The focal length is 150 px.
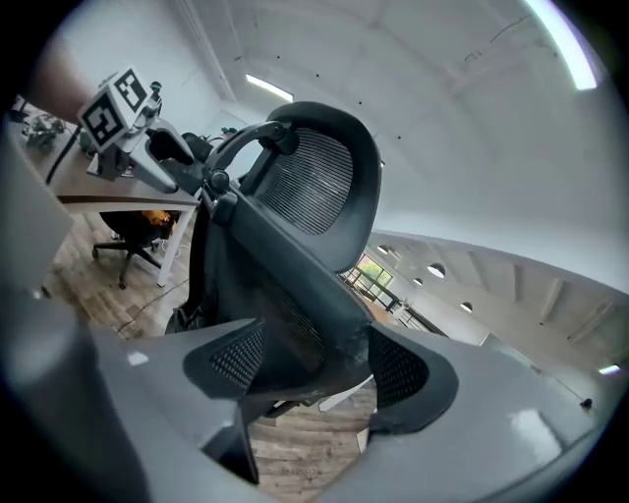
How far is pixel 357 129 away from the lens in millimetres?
145

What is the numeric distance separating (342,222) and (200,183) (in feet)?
4.59

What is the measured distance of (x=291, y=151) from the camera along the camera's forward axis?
0.20 meters

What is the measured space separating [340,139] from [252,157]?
13.341ft

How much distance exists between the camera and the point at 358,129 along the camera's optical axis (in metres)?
0.14

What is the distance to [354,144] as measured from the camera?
158mm

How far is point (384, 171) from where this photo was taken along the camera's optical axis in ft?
10.86

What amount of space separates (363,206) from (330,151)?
8.9 cm

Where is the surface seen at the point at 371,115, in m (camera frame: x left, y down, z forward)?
(-1.092, -2.689, 2.265)

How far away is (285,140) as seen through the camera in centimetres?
18.4

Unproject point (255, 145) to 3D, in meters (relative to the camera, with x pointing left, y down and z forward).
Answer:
(1.551, -2.628, 3.149)

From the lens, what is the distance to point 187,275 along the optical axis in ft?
3.76

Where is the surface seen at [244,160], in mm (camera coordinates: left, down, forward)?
(1806, -2231, 3176)

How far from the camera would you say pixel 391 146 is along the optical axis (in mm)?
2652

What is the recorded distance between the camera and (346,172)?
0.18 meters
